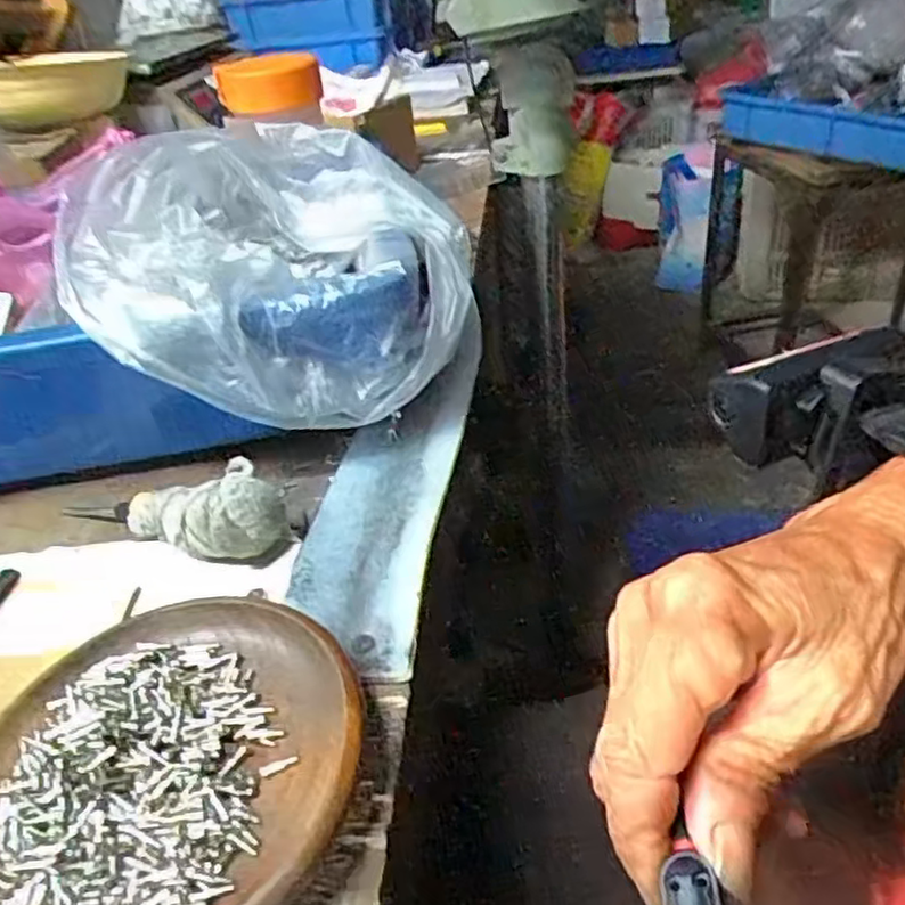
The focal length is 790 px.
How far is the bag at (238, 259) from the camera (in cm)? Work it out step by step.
Edges: (53, 275), (472, 275)
Real span ≈ 19.8 cm
Apparent span = 472 - 53 = 419 px
Depth = focal length * real span / apparent span = 790 * 19.8 / 419 = 37.3 cm
